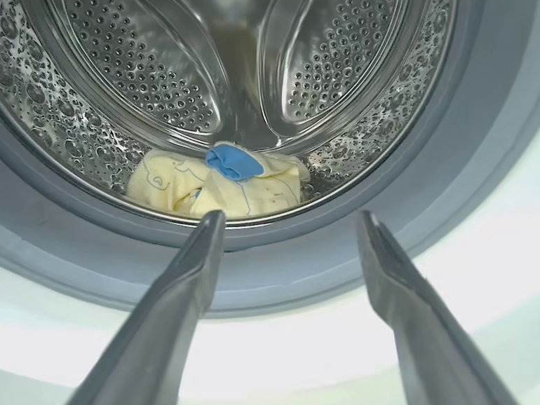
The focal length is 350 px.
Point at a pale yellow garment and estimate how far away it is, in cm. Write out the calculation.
Pixel: (177, 184)
Endpoints: (128, 183), (300, 185)
Apparent size = sqrt((300 - 128)^2 + (185 - 183)^2) = 172 px
Physical size: about 17.7 cm
Depth = focal length * physical size / apparent size = 350 * 17.7 / 172 = 36.0 cm
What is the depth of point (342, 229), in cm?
22.8
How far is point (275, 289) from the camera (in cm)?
22.5
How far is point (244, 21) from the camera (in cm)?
44.3
